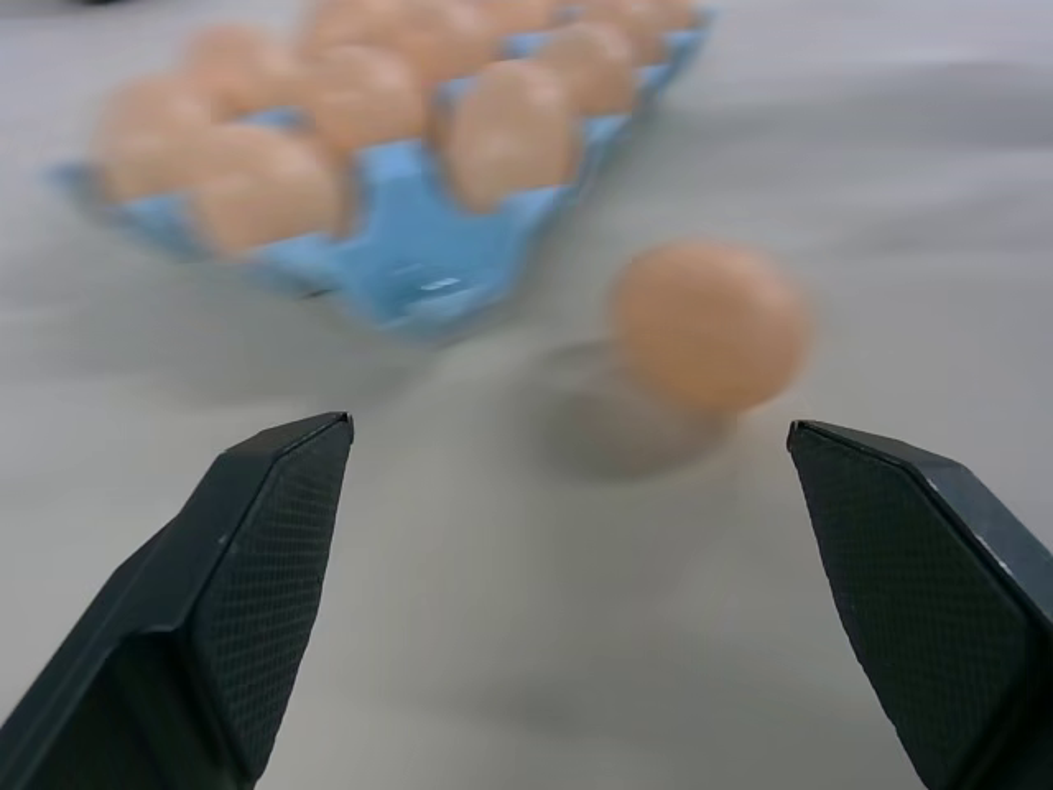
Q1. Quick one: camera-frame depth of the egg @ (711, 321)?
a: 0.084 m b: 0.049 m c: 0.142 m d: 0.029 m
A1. c

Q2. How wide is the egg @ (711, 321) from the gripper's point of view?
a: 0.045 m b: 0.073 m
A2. a

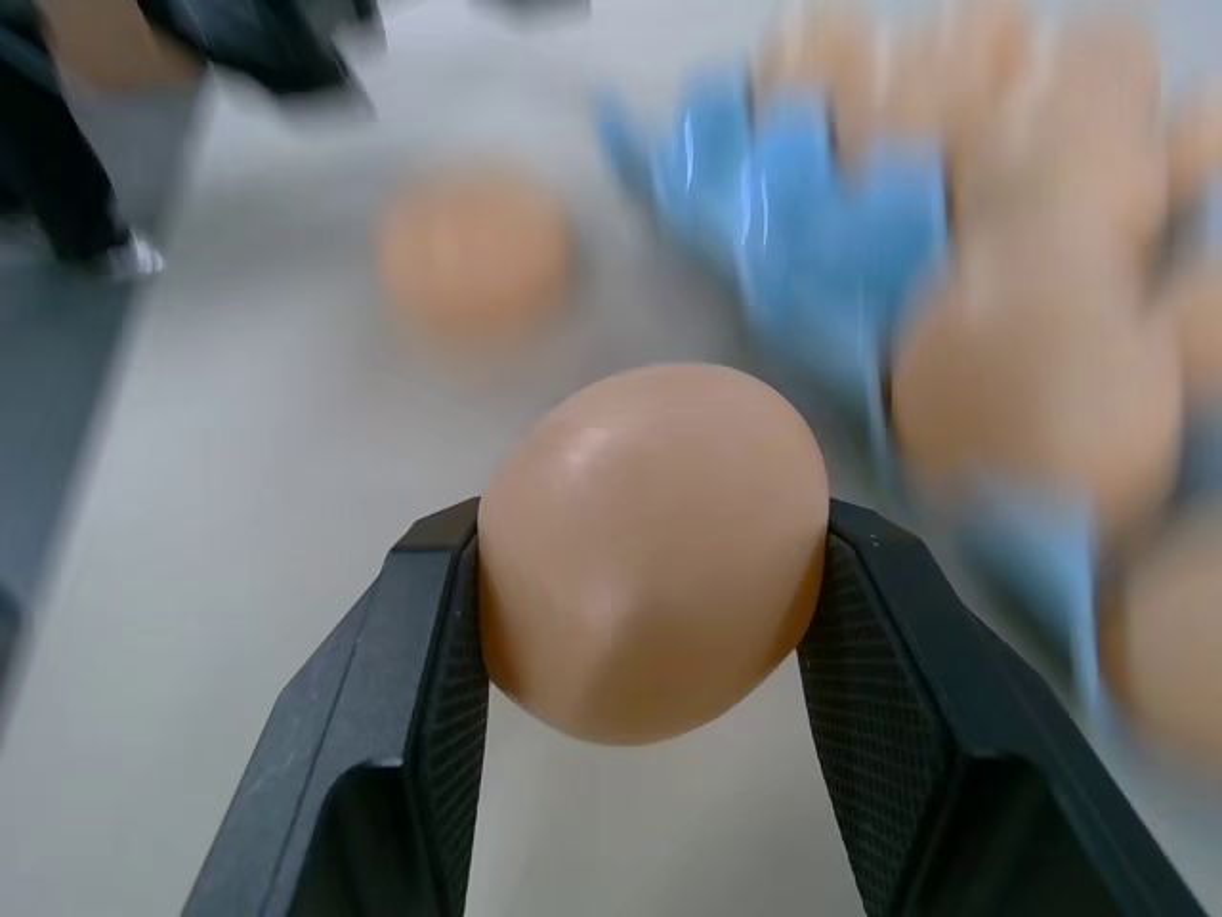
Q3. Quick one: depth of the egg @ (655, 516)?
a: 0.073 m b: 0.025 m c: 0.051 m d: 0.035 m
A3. a

